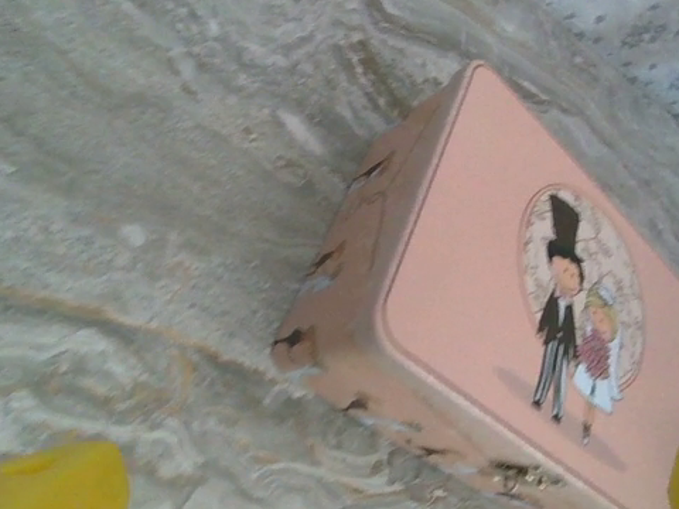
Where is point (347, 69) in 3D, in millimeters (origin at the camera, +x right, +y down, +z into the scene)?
(6, -117, 354)

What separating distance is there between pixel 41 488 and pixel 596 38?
682 mm

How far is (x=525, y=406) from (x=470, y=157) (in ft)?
0.39

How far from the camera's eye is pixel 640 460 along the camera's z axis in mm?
274

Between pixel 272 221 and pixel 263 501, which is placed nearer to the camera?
pixel 263 501

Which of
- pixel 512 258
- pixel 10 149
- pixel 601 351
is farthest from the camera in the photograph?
pixel 601 351

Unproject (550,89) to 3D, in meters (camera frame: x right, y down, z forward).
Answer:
(0.198, -0.155, 0.506)

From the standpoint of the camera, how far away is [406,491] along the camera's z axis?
0.955 feet

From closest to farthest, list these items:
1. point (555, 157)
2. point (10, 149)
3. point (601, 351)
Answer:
1. point (10, 149)
2. point (601, 351)
3. point (555, 157)

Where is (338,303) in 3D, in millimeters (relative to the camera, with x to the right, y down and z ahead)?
(0, 21, 237)

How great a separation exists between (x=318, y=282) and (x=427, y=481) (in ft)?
0.43

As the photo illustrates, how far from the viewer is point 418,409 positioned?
238mm

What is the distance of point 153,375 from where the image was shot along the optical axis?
9.34 inches

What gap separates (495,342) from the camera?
23.6 cm

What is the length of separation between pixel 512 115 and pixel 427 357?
153mm

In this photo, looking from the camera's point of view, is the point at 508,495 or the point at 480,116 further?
the point at 508,495

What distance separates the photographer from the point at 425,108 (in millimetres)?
303

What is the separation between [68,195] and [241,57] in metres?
0.12

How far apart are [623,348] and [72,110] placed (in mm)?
298

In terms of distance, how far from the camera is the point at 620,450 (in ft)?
0.88

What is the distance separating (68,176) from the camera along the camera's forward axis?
0.24 metres

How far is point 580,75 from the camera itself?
21.70 inches

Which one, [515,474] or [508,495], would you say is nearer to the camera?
[515,474]
